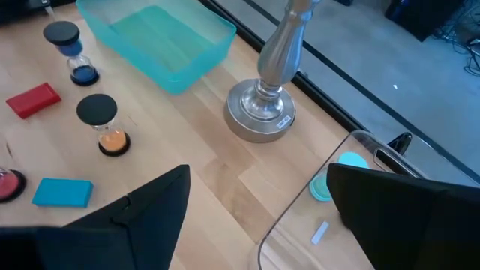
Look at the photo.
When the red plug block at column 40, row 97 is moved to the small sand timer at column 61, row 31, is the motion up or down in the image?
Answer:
up
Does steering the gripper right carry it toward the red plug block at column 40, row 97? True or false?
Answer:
false
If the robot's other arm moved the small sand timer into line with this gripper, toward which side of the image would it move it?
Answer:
right
